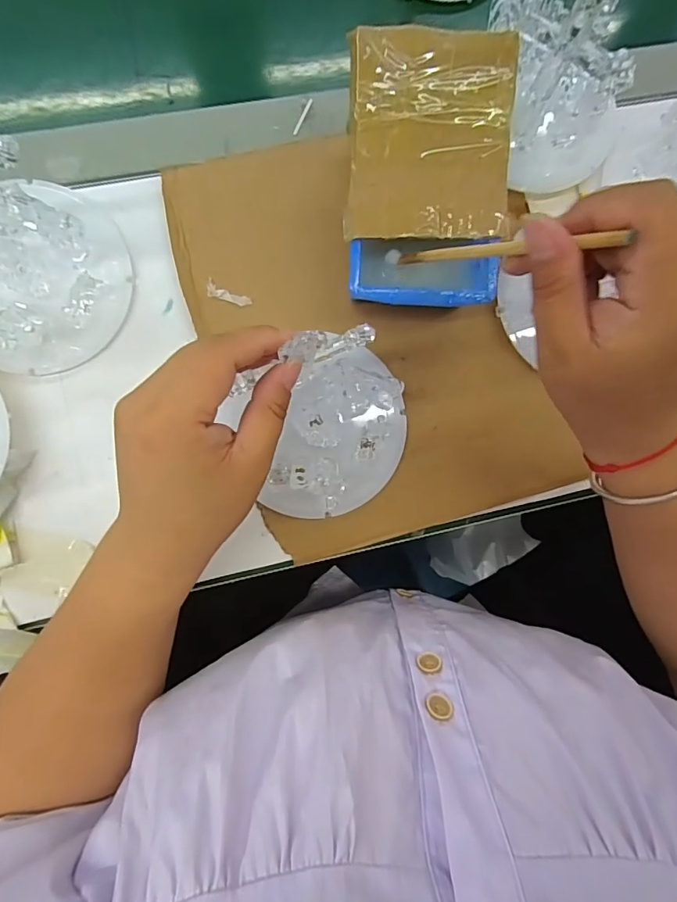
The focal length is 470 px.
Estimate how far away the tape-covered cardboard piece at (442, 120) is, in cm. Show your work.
Edge pixels: (430, 27), (430, 238)
Real span: about 12.7 cm
Apparent span = 238 - 27 = 211 px
Depth = focal length * real span / apparent span = 470 * 12.7 / 211 = 28.3 cm
